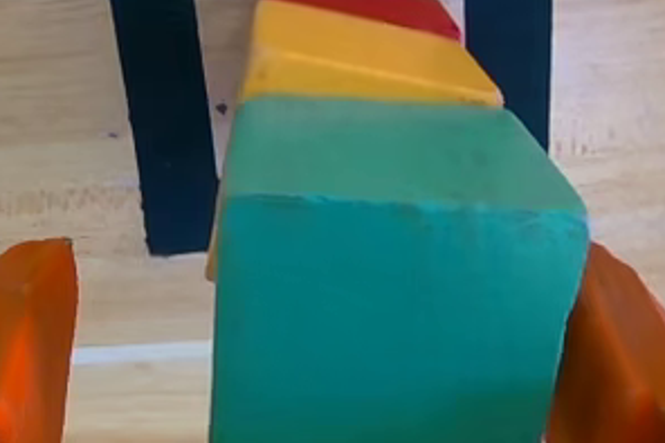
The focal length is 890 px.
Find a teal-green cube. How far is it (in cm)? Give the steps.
Position in the image: (407, 241)
Edge pixels: (216, 288), (571, 304)
Size in the image = sqrt((571 - 216)^2 + (304 - 288)^2) = 355 px
True size ≈ 4.3 cm
Depth = focal length * true size / size in the image = 890 * 4.3 / 355 = 10.8 cm
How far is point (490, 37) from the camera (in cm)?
20.5
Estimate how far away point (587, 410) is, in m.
0.116
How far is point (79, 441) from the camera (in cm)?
26.0
